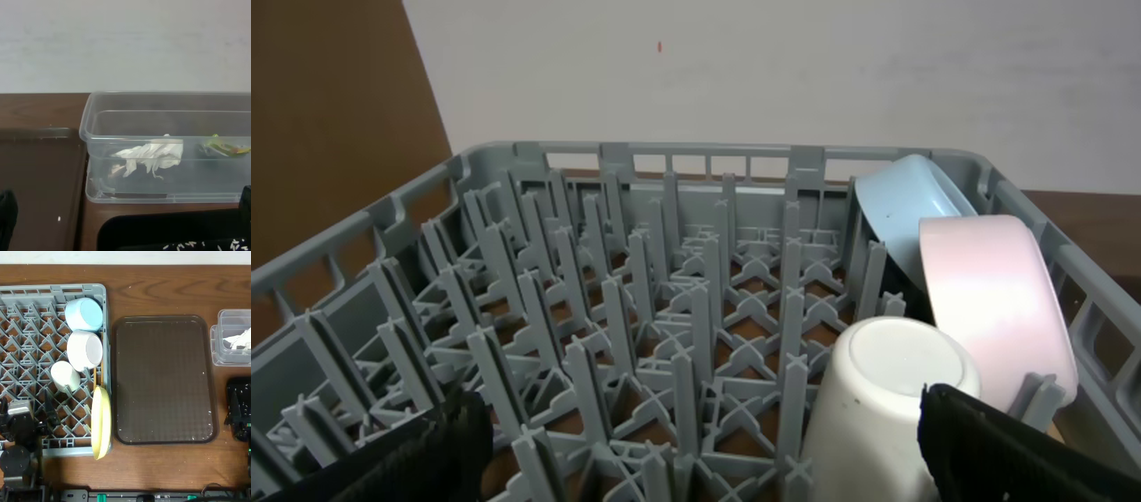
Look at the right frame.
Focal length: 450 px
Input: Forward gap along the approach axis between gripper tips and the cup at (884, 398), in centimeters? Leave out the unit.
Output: 5.6
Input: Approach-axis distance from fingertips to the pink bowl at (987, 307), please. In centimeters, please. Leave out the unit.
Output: 10.3
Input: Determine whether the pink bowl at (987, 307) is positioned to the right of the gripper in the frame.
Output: Yes.
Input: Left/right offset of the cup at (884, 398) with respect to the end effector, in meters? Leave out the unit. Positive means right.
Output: +0.070
